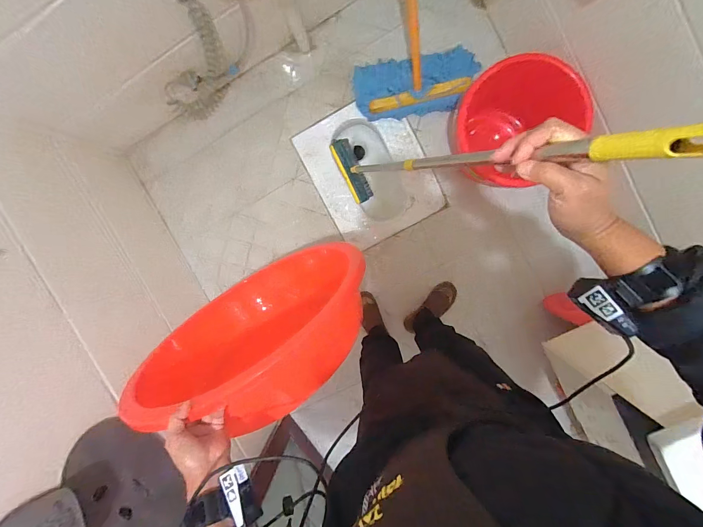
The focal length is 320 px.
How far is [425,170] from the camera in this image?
1241mm

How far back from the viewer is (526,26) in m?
1.012

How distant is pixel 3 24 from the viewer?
78.9 cm

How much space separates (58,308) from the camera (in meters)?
0.817

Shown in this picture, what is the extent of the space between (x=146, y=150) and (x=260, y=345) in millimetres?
909

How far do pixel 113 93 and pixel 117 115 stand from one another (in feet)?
0.247

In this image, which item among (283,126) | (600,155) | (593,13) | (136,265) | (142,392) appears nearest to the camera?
(600,155)

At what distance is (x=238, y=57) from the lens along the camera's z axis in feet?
3.585

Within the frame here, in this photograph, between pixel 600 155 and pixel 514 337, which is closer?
pixel 600 155

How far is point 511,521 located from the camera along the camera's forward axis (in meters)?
0.198

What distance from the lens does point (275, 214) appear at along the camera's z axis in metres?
1.359

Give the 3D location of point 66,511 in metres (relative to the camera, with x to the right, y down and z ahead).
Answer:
(-0.521, 0.453, 0.583)

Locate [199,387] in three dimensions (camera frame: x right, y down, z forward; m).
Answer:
(-0.342, 0.278, 0.717)

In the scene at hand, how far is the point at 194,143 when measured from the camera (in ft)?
4.187

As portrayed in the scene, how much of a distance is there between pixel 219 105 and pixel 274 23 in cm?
35.7

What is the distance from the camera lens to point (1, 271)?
0.739 meters

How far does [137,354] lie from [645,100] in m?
1.523

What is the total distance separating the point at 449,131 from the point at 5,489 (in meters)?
1.488

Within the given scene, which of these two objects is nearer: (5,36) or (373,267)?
(5,36)

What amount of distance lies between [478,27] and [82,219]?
60.18 inches

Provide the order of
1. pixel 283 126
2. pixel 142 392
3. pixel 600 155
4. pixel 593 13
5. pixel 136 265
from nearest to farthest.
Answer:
pixel 600 155 → pixel 142 392 → pixel 593 13 → pixel 136 265 → pixel 283 126

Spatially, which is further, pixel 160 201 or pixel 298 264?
pixel 160 201

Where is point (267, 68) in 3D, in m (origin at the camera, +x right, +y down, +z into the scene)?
(-0.314, -0.724, 1.187)
